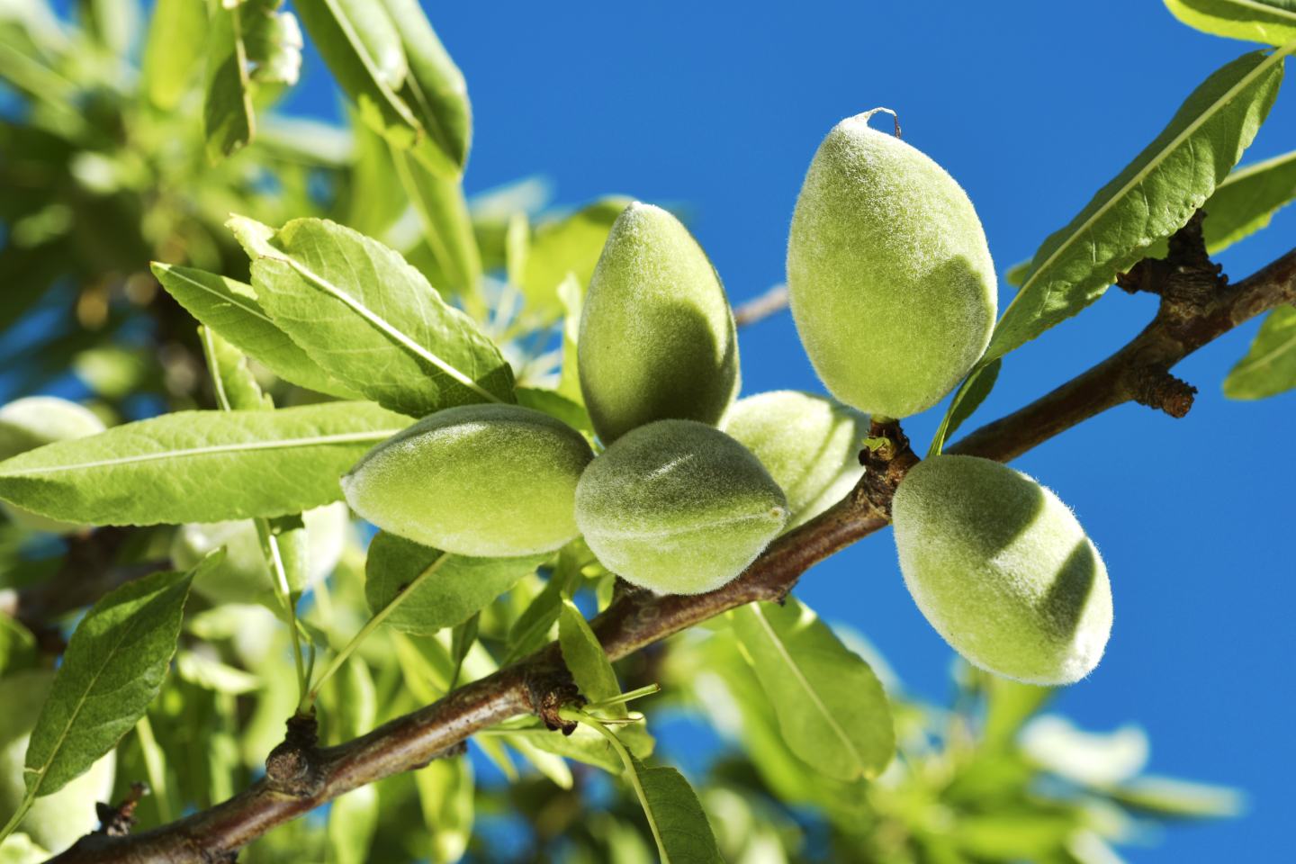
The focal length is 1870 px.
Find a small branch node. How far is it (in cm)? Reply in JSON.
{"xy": [297, 758], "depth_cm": 24.0}
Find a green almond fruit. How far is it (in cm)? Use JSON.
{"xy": [886, 272], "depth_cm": 21.3}
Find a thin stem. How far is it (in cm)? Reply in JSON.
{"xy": [371, 628], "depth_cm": 24.5}
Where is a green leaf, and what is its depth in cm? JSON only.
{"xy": [1145, 200], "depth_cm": 22.2}
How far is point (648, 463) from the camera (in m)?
0.21
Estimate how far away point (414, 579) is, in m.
0.25
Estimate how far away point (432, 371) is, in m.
0.24
